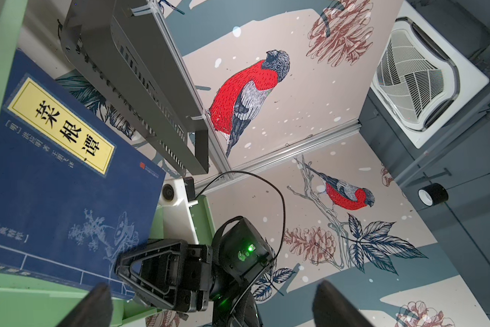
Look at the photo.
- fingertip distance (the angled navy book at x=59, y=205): 16.5 centimetres.
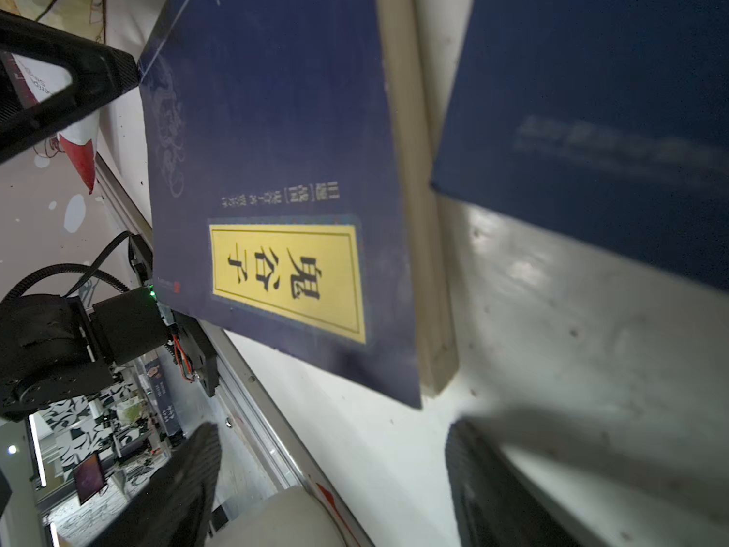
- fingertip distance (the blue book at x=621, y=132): 9.2 centimetres.
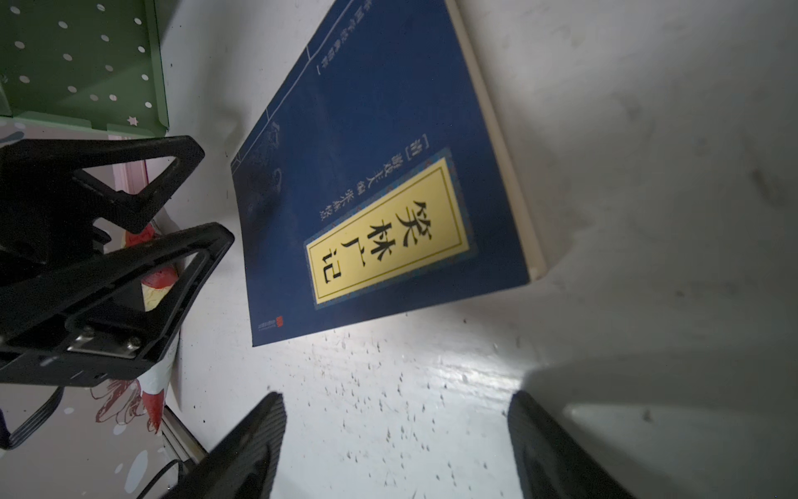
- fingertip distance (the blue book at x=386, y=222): 6.2 centimetres.
